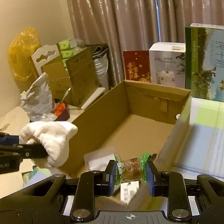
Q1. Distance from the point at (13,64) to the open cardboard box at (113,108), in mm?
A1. 1325 mm

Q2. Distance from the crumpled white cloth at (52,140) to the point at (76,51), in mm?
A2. 1345 mm

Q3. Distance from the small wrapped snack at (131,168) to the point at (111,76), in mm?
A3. 1764 mm

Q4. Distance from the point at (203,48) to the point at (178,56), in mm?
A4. 96 mm

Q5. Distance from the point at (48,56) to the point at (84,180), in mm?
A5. 1583 mm

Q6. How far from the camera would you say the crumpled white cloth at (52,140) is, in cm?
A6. 19.4 cm

